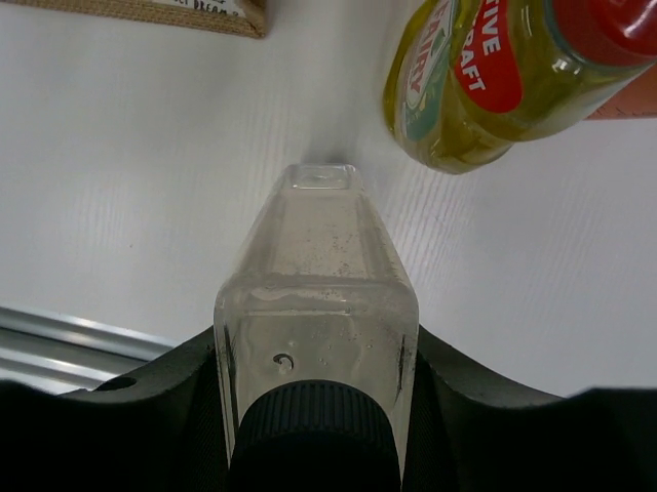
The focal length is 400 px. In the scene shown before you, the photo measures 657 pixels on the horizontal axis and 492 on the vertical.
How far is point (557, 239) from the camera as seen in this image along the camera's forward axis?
267 mm

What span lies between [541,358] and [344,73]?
0.24 m

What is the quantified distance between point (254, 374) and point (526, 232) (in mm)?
236

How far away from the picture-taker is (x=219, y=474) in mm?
91

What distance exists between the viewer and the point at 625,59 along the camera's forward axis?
0.07 m

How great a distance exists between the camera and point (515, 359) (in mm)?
294

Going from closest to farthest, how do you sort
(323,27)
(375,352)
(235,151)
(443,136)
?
(375,352) → (443,136) → (323,27) → (235,151)

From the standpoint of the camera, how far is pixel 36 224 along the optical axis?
282 mm

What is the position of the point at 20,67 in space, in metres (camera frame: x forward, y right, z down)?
(0.251, -0.195, -0.115)

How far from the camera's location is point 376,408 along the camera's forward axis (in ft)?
0.26

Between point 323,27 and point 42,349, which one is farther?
point 42,349

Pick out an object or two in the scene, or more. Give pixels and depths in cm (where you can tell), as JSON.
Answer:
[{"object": "yellow bottle", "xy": [462, 92], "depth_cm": 10.9}, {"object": "clear bottle", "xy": [316, 278]}]

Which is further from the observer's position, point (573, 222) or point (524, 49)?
point (573, 222)

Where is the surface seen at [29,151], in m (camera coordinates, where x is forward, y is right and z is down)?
(0.267, -0.201, -0.066)

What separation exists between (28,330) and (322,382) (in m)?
0.33

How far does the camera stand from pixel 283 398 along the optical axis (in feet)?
0.25

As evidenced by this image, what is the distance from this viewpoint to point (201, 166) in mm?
264
